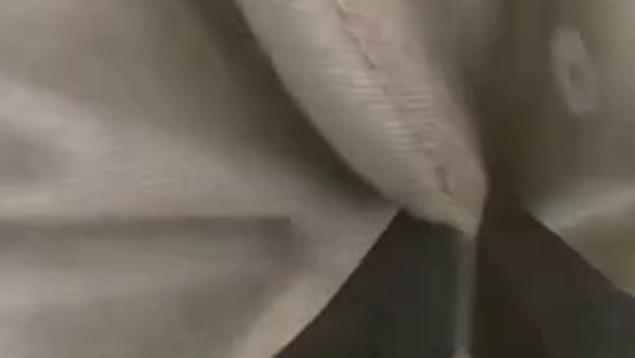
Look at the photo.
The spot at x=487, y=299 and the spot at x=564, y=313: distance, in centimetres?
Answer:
1.4 cm
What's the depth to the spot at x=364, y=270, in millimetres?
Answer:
80 mm
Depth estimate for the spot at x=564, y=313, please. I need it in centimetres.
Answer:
7.0 cm
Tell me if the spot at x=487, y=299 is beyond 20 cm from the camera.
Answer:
no
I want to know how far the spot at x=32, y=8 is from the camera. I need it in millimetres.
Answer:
103 mm
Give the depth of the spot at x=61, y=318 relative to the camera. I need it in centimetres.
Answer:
11.7 cm
